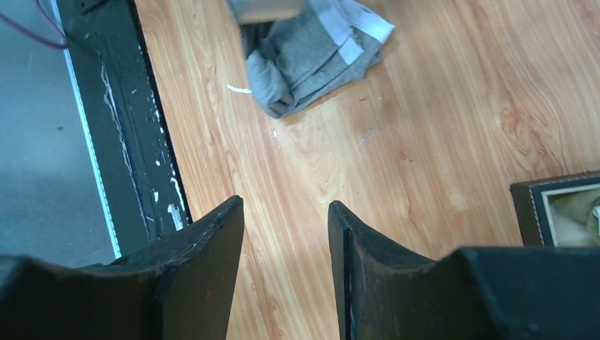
The fabric located at (311, 52) lies roughly 21.4 cm from the fingertips.
